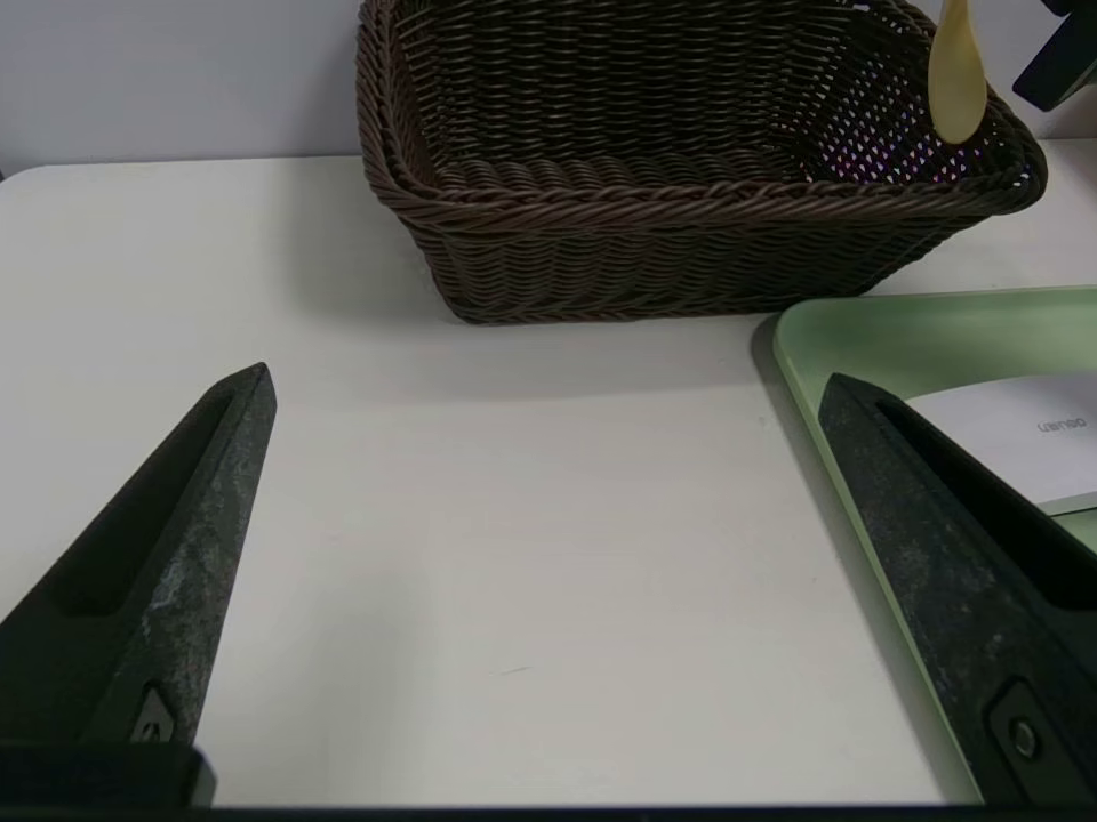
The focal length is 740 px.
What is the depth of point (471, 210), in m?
0.28
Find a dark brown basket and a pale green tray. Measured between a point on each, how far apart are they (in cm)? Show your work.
Dark brown basket: pixel (649, 158), depth ≈ 46.1 cm
Pale green tray: pixel (918, 344), depth ≈ 37.9 cm
Offset across the image ≈ 17.4 cm
Depth offset = 46.1 − 37.9 = 8.2 cm
Total distance = √(offset across the image² + depth offset²) = √(17.4² + 8.2²) = 19.2 cm
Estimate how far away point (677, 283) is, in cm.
35.8
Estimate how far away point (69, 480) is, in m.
0.32
